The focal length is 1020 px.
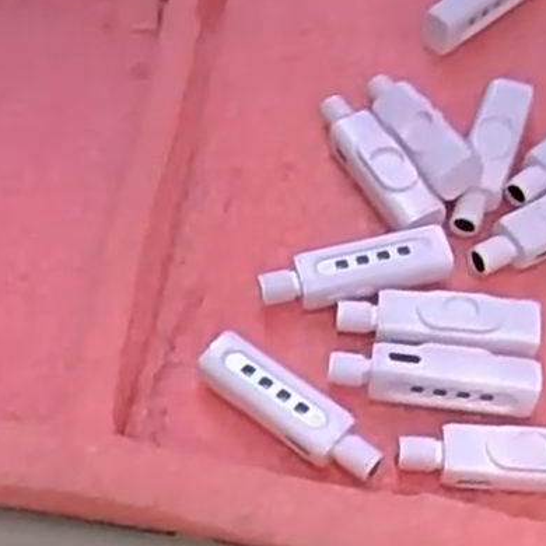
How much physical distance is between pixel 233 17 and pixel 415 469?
183 mm

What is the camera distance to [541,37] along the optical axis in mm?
368

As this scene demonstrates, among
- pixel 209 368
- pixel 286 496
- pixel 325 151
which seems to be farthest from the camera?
pixel 325 151

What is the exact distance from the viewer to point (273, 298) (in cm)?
30.1

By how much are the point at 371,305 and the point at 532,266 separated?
2.07 inches

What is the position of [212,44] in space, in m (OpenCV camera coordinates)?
(-0.022, -0.079, 0.363)

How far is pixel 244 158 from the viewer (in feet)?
1.10

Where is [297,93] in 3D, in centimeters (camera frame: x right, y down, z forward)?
(0.8, -6.1, 35.4)

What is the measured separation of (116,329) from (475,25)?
6.70 inches

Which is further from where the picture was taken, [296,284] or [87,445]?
[296,284]

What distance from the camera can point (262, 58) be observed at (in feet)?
1.19

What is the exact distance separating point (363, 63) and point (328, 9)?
0.096 ft

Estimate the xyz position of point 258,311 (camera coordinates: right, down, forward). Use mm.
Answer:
(-5, 12, 303)

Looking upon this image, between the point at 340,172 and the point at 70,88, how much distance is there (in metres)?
0.10

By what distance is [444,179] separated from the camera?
0.31 meters

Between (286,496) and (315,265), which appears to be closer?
(286,496)

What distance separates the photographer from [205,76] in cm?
35.4

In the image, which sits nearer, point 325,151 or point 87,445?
point 87,445

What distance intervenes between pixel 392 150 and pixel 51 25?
0.13m

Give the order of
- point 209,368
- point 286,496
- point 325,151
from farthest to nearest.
1. point 325,151
2. point 209,368
3. point 286,496

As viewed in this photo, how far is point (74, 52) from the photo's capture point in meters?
0.36

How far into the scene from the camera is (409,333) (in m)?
0.29

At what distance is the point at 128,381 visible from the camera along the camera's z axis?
28.3cm
